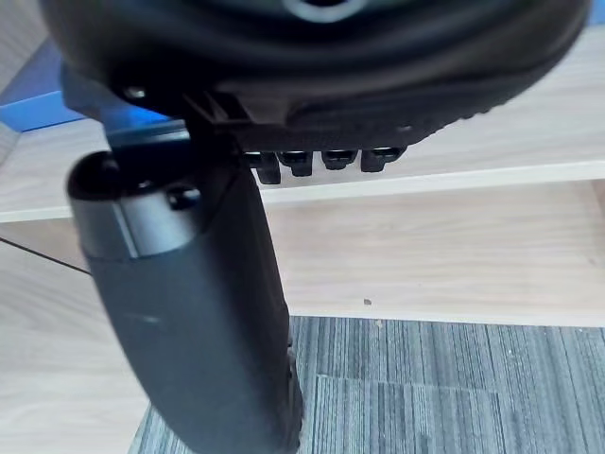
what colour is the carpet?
grey-blue with darker streaks
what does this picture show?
it's a close-up of black robot or gripper hardware in front of light wood-look furniture on a carpeted floor.
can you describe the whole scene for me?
a black device with a thick rounded arm fills much of the view, close to the camera. behind it there's a pale wood-look surface and panel, with something blue near the upper left. below that is a streaky grey-blue carpet.
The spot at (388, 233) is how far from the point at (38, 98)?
557 mm
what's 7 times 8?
7 times 8 is 56.
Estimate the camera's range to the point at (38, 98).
294 mm
